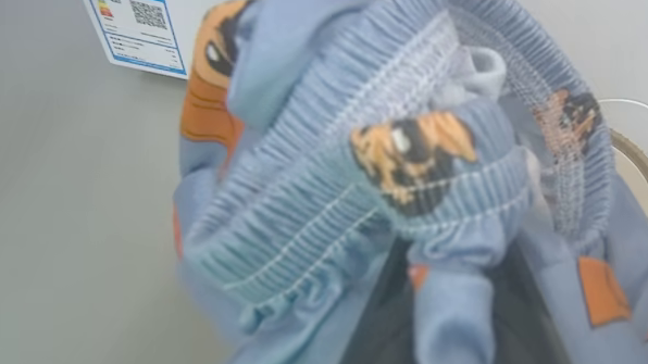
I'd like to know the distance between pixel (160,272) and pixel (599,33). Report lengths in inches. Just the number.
15
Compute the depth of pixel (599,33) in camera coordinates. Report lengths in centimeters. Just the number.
36
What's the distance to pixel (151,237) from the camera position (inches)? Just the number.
19
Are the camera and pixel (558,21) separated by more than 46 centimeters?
No.
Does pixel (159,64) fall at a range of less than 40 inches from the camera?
Yes.
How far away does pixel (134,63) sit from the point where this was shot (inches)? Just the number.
21
